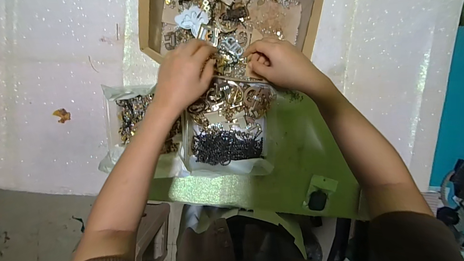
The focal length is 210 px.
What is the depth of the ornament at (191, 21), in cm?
47.2
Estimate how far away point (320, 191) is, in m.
0.547
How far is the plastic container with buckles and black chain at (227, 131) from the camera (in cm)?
48.6
